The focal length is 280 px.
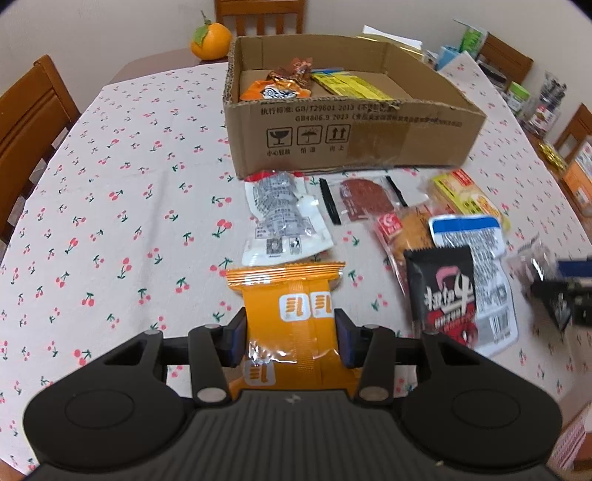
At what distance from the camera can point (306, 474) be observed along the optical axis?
0.04 m

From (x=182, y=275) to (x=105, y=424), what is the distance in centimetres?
15.0

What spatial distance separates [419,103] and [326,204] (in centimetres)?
12.0

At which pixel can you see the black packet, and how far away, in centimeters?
[441, 292], 15.2 centimeters

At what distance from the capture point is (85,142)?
0.27 meters

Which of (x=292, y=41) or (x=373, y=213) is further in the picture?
(x=292, y=41)

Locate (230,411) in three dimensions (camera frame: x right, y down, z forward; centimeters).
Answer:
(-1.4, 3.7, 5.3)

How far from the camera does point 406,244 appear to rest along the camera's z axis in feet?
0.60

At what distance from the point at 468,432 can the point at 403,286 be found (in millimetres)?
143

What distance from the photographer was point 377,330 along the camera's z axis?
0.10m

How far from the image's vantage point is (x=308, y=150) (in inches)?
8.66

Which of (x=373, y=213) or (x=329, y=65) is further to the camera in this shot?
(x=329, y=65)

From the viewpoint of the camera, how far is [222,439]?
0.04 m

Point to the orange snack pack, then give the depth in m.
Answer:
(292,325), 0.136 m

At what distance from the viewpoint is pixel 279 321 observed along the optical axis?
0.450 feet

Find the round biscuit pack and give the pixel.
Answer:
[403, 232]

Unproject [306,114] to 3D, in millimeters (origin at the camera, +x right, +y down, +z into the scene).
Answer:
(10, -100, 189)

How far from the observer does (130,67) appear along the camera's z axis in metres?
0.44

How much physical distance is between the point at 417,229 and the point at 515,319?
0.399 ft

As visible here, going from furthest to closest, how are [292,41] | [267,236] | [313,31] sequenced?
[313,31] → [292,41] → [267,236]
